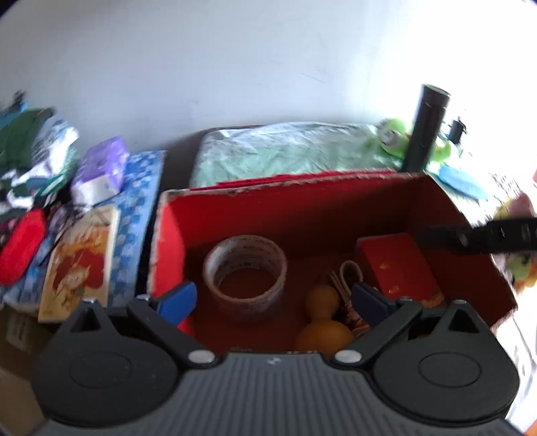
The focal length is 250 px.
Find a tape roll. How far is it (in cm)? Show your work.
Location: (241, 252)
Endpoints: (245, 235), (245, 321)
Apparent size = 321 − 235 = 86 px
True size ≈ 9.2 cm
Distance = focal length × true size / apparent size = 250 × 9.2 / 86 = 26.7 cm
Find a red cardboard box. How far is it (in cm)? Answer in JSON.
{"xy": [315, 217], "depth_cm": 27.0}
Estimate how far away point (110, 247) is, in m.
0.32
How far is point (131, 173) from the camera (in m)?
0.47
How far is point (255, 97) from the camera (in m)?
0.55
